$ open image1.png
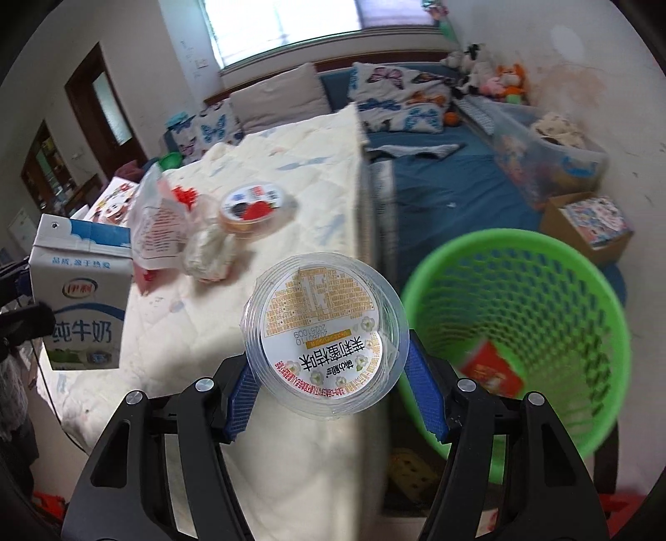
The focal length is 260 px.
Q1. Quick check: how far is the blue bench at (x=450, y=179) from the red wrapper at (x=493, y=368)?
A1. approx. 27.1 inches

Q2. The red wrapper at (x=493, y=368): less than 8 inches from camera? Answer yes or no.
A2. no

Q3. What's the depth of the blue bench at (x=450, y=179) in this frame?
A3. approx. 31.1 inches

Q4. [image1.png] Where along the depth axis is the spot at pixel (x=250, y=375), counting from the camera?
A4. approx. 3.4 inches

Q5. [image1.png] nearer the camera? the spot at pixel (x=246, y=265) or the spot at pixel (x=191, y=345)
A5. the spot at pixel (x=191, y=345)

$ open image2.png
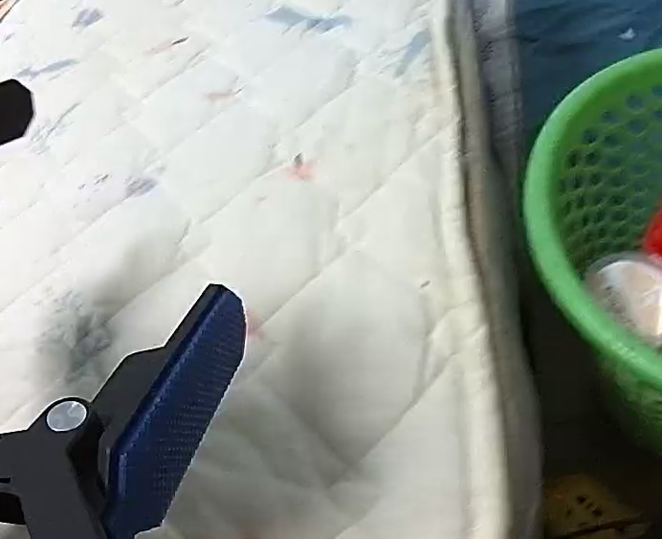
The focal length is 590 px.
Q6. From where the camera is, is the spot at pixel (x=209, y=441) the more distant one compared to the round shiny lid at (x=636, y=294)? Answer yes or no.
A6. no

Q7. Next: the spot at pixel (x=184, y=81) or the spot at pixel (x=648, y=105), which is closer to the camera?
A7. the spot at pixel (x=648, y=105)

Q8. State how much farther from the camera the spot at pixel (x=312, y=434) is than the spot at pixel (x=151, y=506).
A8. approx. 5.6 inches

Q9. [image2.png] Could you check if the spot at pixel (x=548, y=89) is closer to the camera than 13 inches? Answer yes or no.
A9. no

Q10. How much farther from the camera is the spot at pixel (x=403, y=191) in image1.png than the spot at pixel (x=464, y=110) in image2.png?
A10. 18.9 inches

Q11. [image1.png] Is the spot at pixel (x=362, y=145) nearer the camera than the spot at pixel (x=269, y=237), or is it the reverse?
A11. the spot at pixel (x=269, y=237)

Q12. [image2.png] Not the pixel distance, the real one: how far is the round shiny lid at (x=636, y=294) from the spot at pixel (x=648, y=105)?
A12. approx. 5.4 inches

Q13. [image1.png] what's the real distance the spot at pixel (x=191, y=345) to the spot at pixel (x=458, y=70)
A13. approx. 68.2 inches

